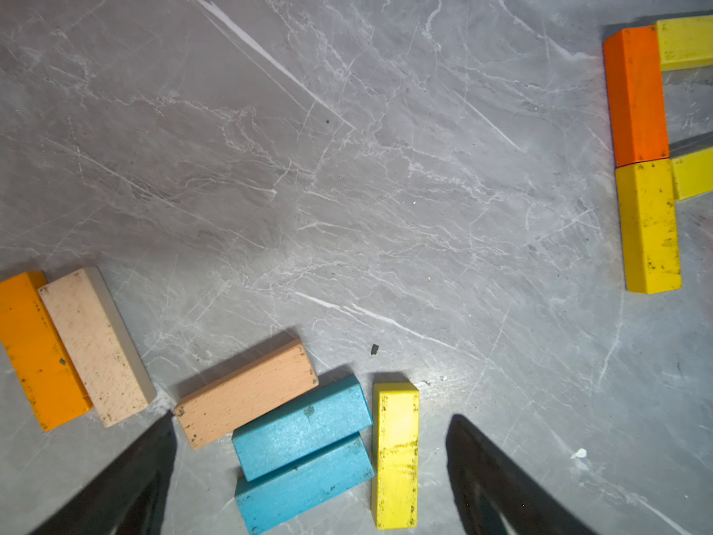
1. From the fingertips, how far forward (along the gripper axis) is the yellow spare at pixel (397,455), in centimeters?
6.4
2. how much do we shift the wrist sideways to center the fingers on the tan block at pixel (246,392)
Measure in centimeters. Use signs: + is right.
-4.3
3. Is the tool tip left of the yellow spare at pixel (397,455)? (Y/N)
Y
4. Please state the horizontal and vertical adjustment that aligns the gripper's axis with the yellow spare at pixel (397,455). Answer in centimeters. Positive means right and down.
(5.7, 11.4)
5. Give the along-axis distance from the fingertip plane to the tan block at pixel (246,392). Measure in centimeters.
7.3
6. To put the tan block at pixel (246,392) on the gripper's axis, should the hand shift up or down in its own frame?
down
